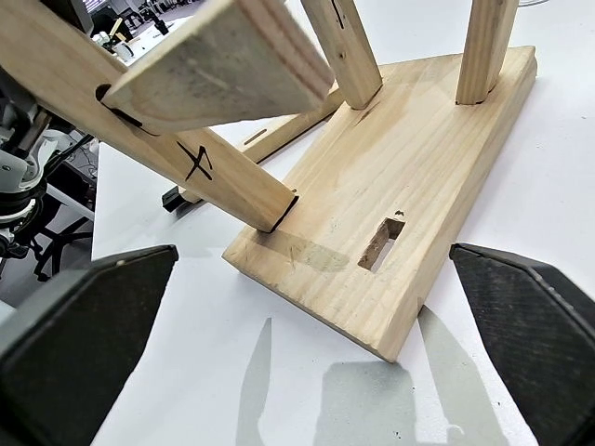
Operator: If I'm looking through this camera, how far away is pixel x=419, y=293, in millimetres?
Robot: About 144 millimetres.
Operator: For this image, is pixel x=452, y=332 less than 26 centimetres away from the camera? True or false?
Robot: True.
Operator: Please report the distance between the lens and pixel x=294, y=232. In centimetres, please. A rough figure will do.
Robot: About 19 centimetres.
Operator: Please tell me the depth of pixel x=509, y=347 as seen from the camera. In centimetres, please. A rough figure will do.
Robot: About 7 centimetres.
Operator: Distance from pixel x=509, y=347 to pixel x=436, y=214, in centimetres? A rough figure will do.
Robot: About 9 centimetres.
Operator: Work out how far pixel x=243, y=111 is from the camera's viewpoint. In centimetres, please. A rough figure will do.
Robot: About 9 centimetres.
